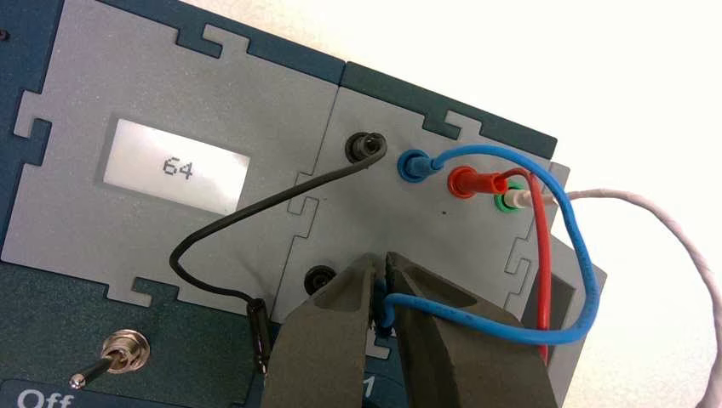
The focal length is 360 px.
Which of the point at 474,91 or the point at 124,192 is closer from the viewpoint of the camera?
the point at 124,192

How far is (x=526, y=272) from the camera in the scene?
16.5 cm

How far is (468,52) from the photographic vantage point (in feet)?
0.64

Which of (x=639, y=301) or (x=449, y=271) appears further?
(x=639, y=301)

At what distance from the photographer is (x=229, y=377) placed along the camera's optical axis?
149 millimetres

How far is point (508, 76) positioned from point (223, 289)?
0.18 meters

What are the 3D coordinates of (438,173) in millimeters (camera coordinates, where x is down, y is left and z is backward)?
(-12, -34, -154)

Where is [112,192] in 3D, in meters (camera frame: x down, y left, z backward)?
(-0.004, 0.093, -0.136)

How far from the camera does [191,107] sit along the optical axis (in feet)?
0.45

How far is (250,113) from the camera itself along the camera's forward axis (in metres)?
0.14

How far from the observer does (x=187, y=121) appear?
0.14 m

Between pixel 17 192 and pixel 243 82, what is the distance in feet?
0.30

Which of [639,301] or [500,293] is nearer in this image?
[500,293]

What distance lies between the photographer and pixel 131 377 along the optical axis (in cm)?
14.3

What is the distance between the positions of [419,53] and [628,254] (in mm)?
187

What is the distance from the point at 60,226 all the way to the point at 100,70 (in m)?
0.06

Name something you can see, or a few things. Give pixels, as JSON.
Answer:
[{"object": "thin blue wire", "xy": [545, 337]}]

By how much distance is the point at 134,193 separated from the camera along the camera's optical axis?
137 mm
